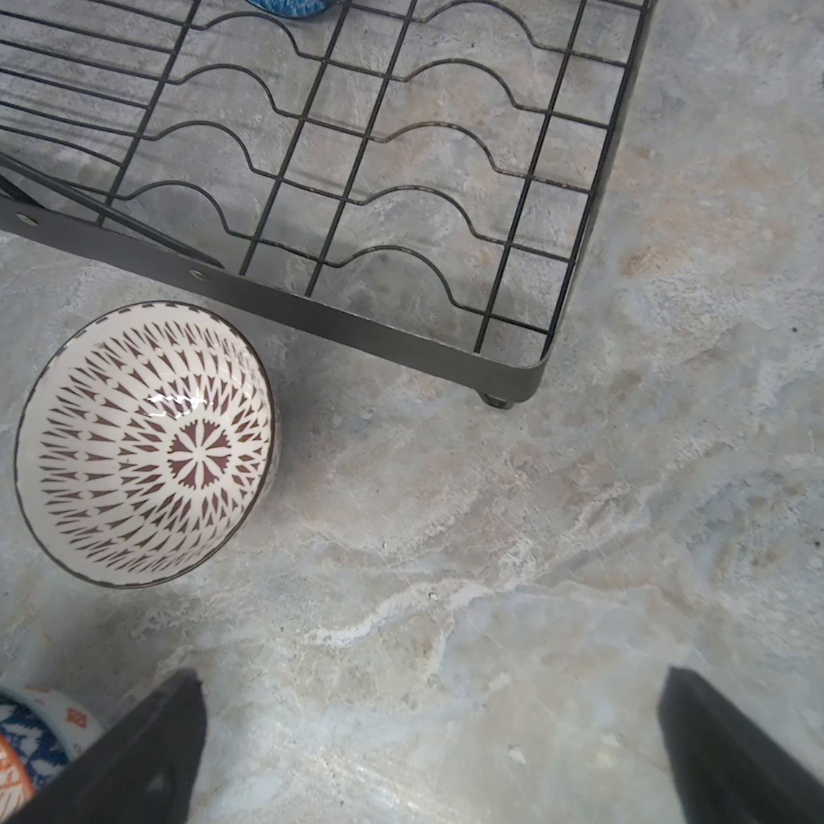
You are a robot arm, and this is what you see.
Tell me the end-effector-frame translation to the blue-patterned bowl seen at (16, 721). Use cm. Answer: 15.8 to the left; 9.2 down; 5.6 forward
Lateral shift needed to align the end effector with the white lattice bowl seen at (146, 448) in cm? Answer: 14.4 to the left
In this picture, how far from the camera is the white lattice bowl seen at (146, 448) in cm? Digits only. Answer: 24.7
